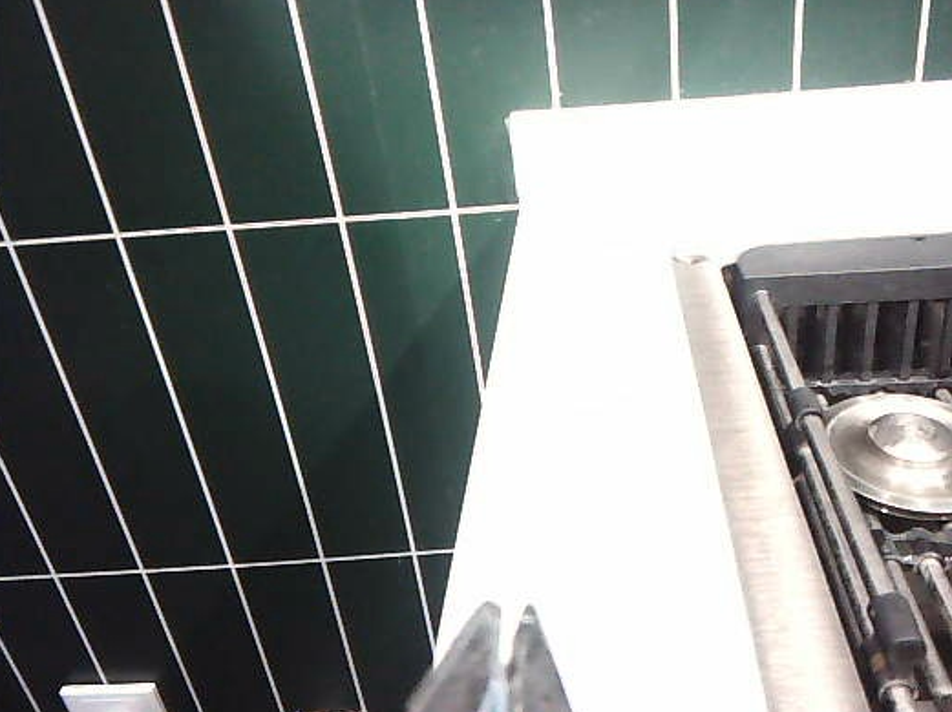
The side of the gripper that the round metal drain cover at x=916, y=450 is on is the right.
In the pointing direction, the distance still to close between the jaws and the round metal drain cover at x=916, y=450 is 23.0 cm.
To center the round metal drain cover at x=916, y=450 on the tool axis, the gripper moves 15.3 cm right and 15.9 cm down.
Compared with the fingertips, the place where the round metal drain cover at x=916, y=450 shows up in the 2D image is higher.
